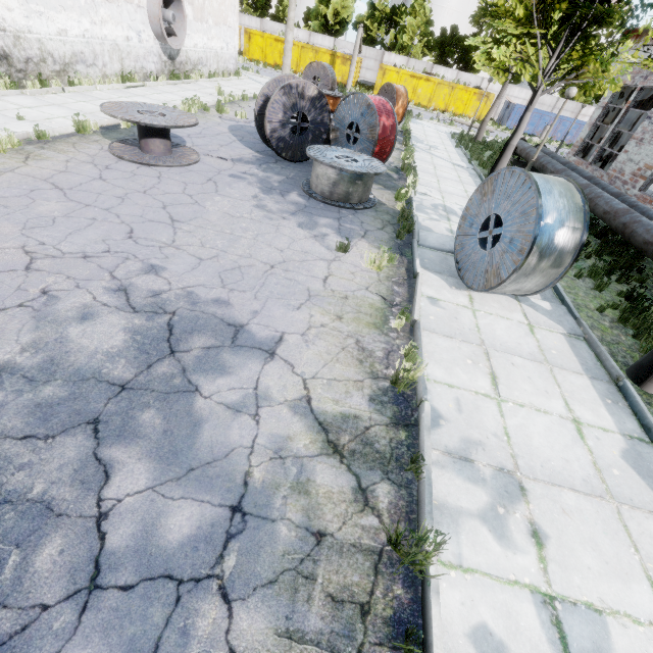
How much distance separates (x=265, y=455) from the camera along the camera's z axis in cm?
300

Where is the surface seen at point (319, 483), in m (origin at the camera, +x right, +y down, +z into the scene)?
(-0.06, 1.39, 2.91)

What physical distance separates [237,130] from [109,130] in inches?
168

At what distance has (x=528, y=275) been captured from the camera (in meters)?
5.19

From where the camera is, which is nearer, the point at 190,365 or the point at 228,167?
the point at 190,365

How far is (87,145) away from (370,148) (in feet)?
24.1

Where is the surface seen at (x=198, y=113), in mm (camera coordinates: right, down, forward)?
(-4887, -8119, 12461)

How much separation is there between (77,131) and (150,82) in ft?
28.9

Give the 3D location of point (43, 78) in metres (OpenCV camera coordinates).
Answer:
(-9.36, -8.22, 10.80)

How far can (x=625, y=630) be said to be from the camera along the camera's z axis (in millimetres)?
2529

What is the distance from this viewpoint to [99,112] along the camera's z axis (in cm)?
999

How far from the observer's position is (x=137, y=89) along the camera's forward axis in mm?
13547

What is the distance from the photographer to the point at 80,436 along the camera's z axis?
2799mm

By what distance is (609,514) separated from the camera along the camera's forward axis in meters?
3.24

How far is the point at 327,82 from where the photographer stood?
20.5 meters

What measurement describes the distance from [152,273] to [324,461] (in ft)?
11.7

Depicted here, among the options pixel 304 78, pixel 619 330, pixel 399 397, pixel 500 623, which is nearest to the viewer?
pixel 500 623

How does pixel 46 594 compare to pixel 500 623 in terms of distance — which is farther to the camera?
pixel 500 623

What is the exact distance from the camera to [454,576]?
8.42 ft

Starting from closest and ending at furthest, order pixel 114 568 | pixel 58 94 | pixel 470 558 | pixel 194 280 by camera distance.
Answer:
1. pixel 114 568
2. pixel 470 558
3. pixel 194 280
4. pixel 58 94

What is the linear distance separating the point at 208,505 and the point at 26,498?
1.29 m

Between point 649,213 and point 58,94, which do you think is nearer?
point 649,213

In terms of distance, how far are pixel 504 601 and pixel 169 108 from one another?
11.2 metres
